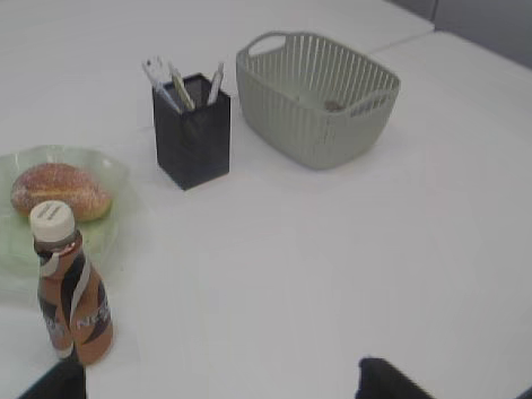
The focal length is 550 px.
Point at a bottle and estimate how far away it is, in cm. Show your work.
Pixel: (73, 296)
Opposite edges: (37, 292), (98, 274)
Apparent span = √((98 - 37)² + (292 - 274)²) = 64 px
True span ≈ 5.1 cm
Distance from the camera = focal length × true span / apparent span = 550 × 5.1 / 64 = 43.8 cm
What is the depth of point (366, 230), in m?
0.653
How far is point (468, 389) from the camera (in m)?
0.504
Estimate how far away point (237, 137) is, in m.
0.792
